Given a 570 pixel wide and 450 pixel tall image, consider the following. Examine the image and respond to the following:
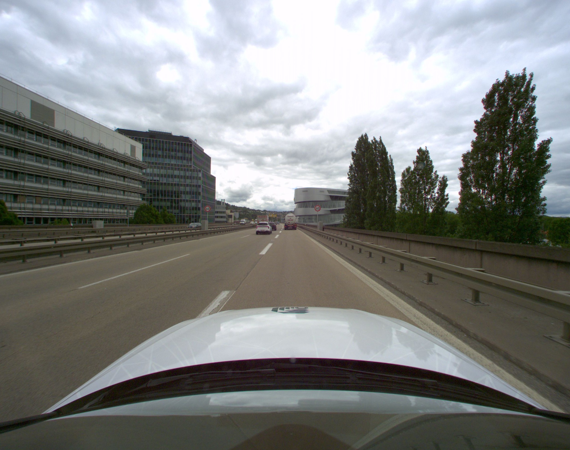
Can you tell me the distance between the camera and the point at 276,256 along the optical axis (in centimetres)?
1030

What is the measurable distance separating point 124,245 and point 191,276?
11052 millimetres

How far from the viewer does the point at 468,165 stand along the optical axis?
712 inches

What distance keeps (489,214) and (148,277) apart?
21739 mm

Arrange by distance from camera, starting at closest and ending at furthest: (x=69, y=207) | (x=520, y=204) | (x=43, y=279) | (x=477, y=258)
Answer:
(x=477, y=258) < (x=43, y=279) < (x=520, y=204) < (x=69, y=207)

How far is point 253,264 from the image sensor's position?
27.3ft

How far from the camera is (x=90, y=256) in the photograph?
10486 mm

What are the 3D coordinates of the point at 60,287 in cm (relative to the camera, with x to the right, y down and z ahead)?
(-543, 150, 550)

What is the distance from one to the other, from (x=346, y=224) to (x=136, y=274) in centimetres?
4461

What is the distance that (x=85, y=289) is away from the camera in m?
5.35

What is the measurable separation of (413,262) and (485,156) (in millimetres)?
16955

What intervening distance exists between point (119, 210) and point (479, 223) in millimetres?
81268

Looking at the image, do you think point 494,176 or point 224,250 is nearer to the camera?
point 224,250

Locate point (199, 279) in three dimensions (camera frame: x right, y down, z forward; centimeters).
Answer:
(-235, 148, 622)

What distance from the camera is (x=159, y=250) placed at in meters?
13.3

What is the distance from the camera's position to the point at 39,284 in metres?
5.88

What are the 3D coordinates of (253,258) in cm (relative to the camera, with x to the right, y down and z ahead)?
(-138, 144, 991)

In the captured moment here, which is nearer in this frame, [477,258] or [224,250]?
[477,258]

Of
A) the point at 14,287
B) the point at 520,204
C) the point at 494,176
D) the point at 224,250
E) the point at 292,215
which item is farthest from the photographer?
the point at 292,215

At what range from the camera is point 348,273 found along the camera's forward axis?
6.74m

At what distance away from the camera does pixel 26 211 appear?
43635mm

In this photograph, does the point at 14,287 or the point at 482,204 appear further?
the point at 482,204

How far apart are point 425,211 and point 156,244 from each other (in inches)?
1110
